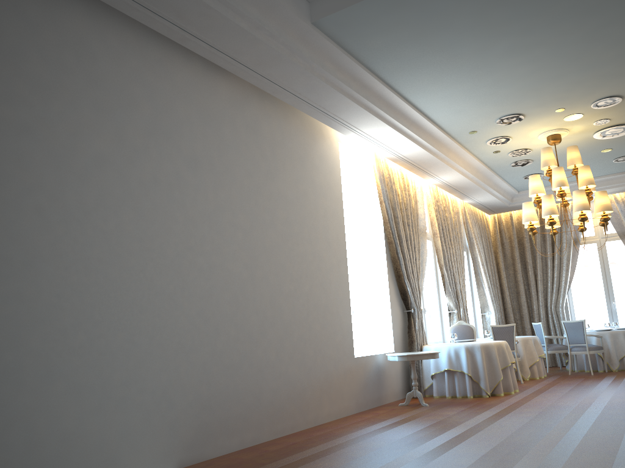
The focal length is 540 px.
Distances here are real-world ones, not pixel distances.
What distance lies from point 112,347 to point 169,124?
227cm

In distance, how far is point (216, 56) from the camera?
225 inches

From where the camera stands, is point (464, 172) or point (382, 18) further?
point (464, 172)

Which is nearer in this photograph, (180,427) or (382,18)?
(180,427)

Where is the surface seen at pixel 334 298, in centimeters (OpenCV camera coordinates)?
(30, 90, 760)

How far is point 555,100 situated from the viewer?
8040mm

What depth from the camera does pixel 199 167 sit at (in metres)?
5.71

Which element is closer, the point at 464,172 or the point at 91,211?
the point at 91,211

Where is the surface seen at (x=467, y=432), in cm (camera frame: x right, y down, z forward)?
(164, 210, 570)

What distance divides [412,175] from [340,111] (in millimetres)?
3807

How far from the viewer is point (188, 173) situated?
556cm

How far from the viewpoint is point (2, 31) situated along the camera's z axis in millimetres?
4107

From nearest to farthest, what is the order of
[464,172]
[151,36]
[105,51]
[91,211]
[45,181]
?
[45,181] < [91,211] < [105,51] < [151,36] < [464,172]

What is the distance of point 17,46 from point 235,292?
3.05 metres

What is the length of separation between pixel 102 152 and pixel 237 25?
1759mm

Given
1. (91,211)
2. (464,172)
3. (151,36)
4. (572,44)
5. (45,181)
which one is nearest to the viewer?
(45,181)

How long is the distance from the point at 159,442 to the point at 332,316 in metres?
3.26

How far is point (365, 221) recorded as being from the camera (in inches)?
377

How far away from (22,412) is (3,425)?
0.14m

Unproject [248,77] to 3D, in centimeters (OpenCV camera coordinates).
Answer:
(-73, -179, 620)

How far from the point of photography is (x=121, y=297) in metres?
4.64

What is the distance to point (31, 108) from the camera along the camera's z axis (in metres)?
4.21

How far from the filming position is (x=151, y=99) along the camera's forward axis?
17.3 ft
